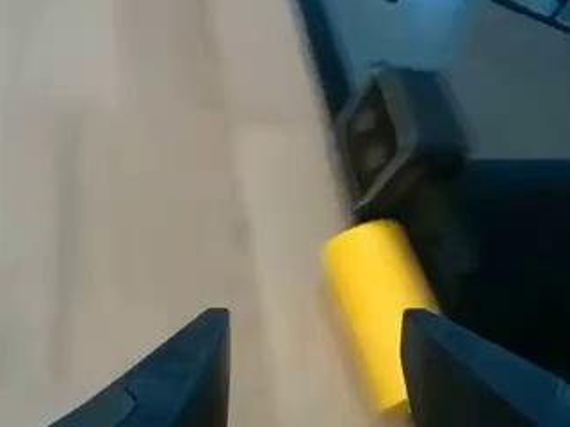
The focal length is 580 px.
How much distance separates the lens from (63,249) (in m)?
0.20

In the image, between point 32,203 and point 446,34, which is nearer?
point 32,203

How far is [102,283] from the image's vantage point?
0.636ft

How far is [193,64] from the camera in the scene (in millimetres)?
267

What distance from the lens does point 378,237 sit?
20.0 centimetres

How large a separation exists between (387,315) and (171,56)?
158 mm

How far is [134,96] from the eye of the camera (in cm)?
24.7

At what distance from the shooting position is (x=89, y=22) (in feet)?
0.87

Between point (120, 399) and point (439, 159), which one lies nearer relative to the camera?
point (120, 399)

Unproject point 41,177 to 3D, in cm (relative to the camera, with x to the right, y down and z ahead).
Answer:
(-9.1, -1.4, 21.2)

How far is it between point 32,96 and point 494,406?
0.22 meters

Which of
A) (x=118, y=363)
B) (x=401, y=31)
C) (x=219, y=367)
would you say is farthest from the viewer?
(x=401, y=31)

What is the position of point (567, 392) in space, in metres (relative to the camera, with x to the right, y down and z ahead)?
(0.035, 0.022, 0.071)

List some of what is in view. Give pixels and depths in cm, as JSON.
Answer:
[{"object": "yellow cylinder", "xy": [369, 306], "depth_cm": 19.0}]

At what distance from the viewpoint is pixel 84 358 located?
0.18 metres

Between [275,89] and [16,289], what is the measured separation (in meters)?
0.15

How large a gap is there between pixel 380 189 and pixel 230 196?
0.193ft

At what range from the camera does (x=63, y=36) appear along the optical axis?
10.11 inches
